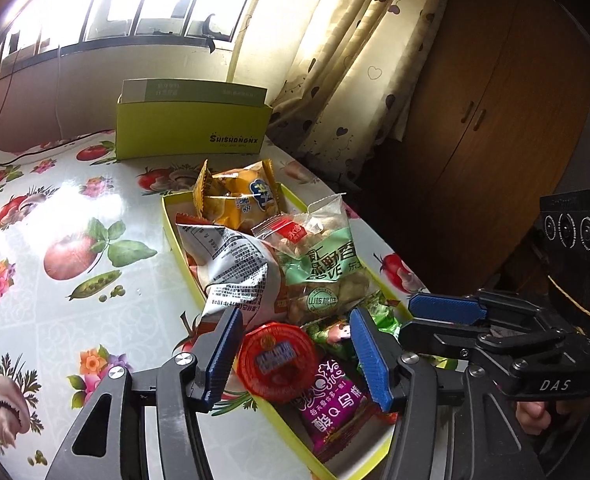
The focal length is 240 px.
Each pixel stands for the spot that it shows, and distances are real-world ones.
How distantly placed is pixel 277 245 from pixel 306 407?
113 mm

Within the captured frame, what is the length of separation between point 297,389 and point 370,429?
87 millimetres

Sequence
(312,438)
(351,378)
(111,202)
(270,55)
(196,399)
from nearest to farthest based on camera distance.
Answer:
(196,399), (312,438), (351,378), (111,202), (270,55)

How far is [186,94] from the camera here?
0.291m

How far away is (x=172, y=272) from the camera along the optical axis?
194mm

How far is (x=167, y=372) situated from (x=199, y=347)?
20 mm

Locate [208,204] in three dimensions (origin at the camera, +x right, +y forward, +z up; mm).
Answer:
(-79, 208, 33)

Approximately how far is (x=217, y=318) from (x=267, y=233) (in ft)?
0.243

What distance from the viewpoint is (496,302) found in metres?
0.126

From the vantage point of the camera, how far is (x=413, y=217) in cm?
89.5

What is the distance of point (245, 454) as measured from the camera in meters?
0.106

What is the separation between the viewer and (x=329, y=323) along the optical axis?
153mm

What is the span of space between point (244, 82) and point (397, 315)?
1.840 ft

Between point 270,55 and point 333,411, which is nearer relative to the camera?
point 333,411

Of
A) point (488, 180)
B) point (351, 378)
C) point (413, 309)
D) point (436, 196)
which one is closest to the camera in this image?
point (351, 378)

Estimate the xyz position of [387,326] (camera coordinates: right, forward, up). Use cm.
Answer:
(6.4, 14.9, -5.9)

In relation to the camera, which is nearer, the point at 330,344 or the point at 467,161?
the point at 330,344

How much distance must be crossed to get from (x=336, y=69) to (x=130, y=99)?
599mm

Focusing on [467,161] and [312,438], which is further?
[467,161]

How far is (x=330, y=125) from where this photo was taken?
79.8 cm

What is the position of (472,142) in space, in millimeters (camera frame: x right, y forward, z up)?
(644, 646, 365)

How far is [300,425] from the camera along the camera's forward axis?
11.2 centimetres

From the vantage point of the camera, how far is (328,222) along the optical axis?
6.99 inches
